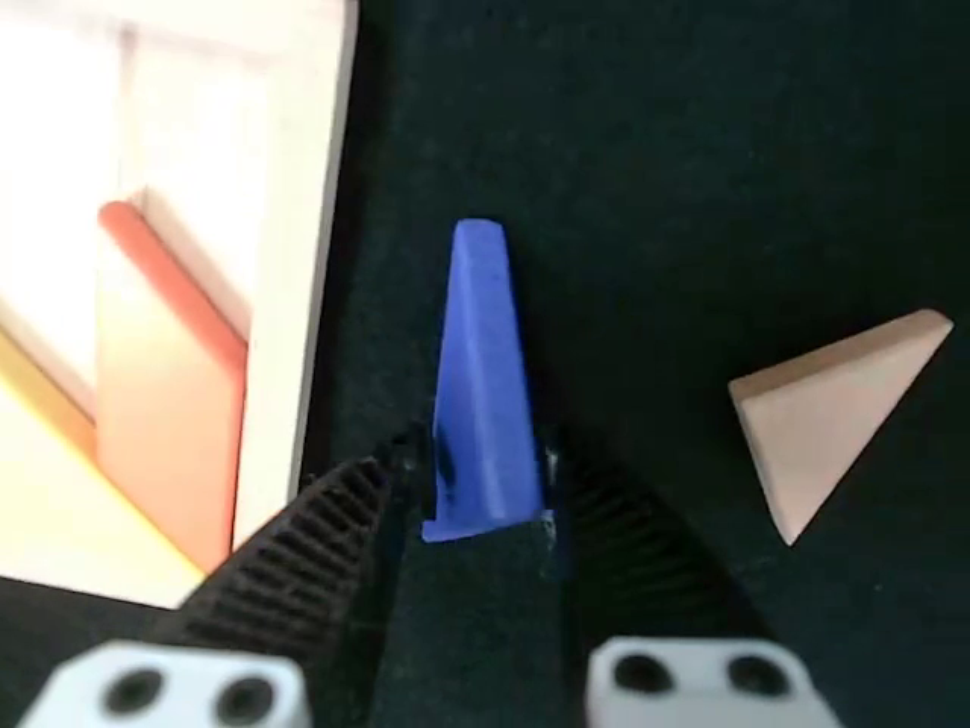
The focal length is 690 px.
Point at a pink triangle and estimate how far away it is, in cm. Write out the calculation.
Location: (841, 411)
Edges: (778, 364), (873, 435)
Size in the image = sqrt((873 - 778)**2 + (435 - 364)**2) = 119 px
True size ~ 2.0 cm
Distance from the camera = focal length * true size / size in the image = 690 * 2.0 / 119 = 11.6 cm
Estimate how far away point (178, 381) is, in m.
0.118
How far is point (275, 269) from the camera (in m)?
0.110
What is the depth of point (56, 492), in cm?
13.1
